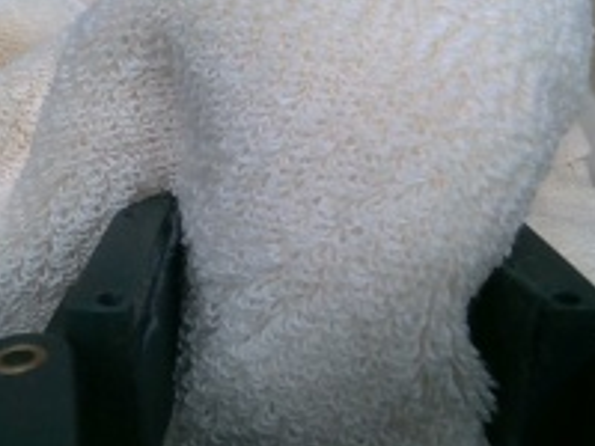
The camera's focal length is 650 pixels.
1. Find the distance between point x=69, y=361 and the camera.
Close to 6.2cm.
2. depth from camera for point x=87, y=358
Its depth is about 6.7cm.
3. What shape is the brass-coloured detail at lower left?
A round ring
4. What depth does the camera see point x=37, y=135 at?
Roughly 8.8cm from the viewpoint.
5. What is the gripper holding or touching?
It has a pale, fluffy looped fabric between its dark jaws.
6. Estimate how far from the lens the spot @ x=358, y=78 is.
Around 7.6cm.
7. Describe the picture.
A close-up shows pale, looped terry-like fabric bunched up between the dark jaws of a gripper, with more light fabric behind.
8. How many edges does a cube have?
A cube has twelve edges.
